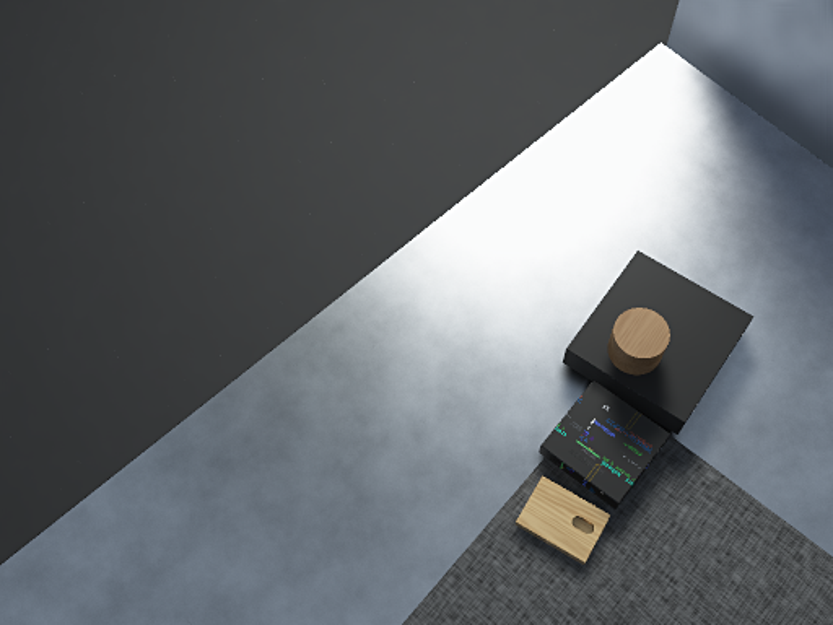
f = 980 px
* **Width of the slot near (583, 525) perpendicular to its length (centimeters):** 1.1
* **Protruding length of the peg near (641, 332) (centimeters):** 3.7
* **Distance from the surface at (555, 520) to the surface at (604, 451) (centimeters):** 7.5
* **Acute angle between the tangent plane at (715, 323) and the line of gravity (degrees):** 90
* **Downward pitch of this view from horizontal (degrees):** 63
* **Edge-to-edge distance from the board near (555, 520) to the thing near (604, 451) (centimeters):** 0.9
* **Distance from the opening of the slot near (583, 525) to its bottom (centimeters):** 0.5
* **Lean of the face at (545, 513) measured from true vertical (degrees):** 90
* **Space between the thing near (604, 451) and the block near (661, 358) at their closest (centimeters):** 0.6
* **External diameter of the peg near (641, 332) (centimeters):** 5.0
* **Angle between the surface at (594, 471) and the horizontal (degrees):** 1
